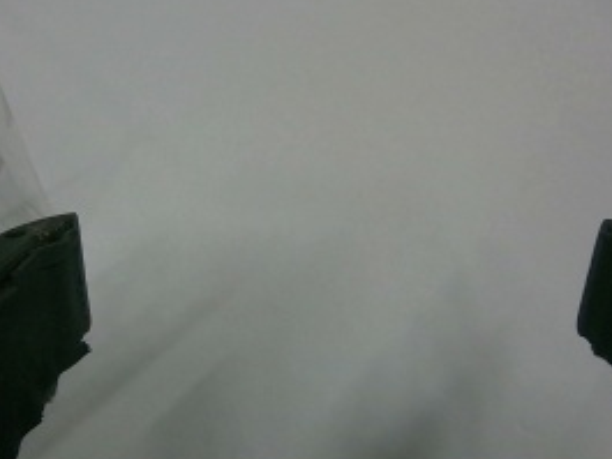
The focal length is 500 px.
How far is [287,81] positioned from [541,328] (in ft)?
0.41

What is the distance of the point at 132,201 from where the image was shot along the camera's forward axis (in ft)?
0.49

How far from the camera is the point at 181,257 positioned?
14.2 cm

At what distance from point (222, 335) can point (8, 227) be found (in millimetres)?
66

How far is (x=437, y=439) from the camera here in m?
0.12

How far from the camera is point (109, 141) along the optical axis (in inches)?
6.44

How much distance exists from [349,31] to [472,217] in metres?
0.11

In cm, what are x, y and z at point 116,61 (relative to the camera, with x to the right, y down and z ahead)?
(-7.3, -6.5, 18.7)

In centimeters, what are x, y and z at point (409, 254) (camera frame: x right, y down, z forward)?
(3.1, 0.8, 15.4)

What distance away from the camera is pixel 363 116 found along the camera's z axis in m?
0.19

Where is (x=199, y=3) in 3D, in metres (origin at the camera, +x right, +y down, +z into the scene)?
(-0.047, -0.100, 0.217)

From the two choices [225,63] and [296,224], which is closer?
[296,224]

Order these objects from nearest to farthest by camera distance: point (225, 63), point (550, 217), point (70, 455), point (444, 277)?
1. point (70, 455)
2. point (444, 277)
3. point (550, 217)
4. point (225, 63)

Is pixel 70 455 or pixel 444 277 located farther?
pixel 444 277

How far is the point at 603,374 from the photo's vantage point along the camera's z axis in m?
0.14

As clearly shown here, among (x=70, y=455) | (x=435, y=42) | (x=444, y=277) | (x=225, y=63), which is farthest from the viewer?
(x=435, y=42)

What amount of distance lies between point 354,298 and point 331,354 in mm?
18

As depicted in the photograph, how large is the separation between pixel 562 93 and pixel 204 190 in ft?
0.52

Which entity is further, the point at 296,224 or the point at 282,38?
the point at 282,38

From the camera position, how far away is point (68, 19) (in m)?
0.20

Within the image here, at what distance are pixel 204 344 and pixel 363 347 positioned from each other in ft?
0.14

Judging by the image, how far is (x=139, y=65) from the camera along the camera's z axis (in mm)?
188

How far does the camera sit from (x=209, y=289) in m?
0.14
